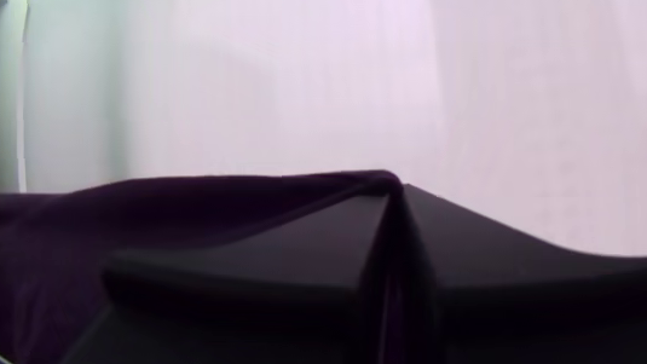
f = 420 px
please estimate depth for the point at x=211, y=97
(in mm) Digits only.
800
Which is further off, the point at x=113, y=6 or the point at x=566, y=63?
point at x=113, y=6
I'd like the distance from the camera to the point at x=139, y=97. (in mm) Digits only.
873
